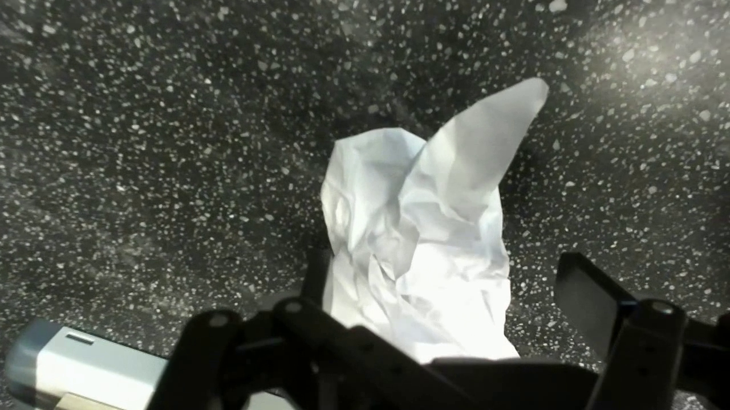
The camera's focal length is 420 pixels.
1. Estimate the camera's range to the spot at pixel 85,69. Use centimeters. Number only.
16.9
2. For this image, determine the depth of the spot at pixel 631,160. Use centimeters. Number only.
16.9
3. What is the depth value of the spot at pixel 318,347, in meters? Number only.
0.093
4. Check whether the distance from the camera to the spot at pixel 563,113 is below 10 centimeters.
no
